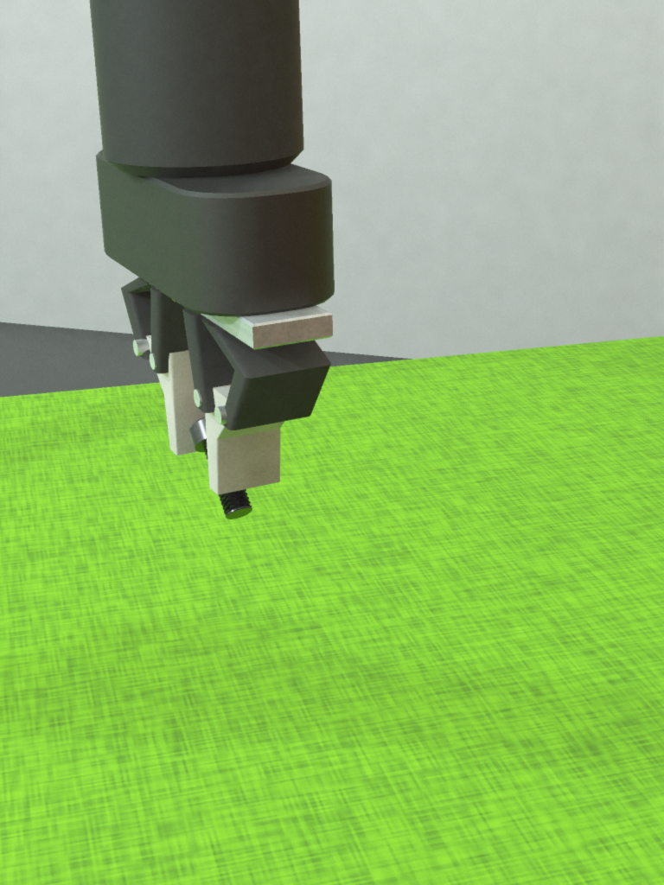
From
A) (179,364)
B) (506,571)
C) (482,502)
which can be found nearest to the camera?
(179,364)

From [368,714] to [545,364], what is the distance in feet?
1.556

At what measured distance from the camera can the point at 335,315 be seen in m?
3.864

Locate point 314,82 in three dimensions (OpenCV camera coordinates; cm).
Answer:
(-5.0, -101.8, 362.7)

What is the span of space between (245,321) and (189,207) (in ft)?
0.092

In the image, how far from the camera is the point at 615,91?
3.408 m

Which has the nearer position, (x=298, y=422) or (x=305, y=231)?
(x=305, y=231)

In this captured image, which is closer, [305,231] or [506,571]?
[305,231]

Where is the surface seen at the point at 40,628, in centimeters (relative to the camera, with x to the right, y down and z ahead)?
(-13.5, 8.6, 59.2)

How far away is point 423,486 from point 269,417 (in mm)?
437

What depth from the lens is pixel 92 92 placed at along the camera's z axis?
3824 millimetres

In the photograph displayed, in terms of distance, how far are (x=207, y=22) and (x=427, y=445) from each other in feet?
1.730

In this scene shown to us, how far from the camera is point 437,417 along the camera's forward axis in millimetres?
844

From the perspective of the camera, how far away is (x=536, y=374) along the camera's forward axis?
3.035ft

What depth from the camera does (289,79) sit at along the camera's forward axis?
0.306 metres

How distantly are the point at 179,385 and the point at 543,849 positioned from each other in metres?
0.219

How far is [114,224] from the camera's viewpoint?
340 mm

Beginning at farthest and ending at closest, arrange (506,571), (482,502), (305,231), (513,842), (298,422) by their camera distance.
(298,422) > (482,502) > (506,571) > (513,842) > (305,231)

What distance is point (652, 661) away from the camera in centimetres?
56.5

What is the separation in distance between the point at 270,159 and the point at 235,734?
0.918ft

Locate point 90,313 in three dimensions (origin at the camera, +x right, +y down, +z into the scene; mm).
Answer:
(-772, -413, 4099)

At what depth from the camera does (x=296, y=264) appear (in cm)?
29.2
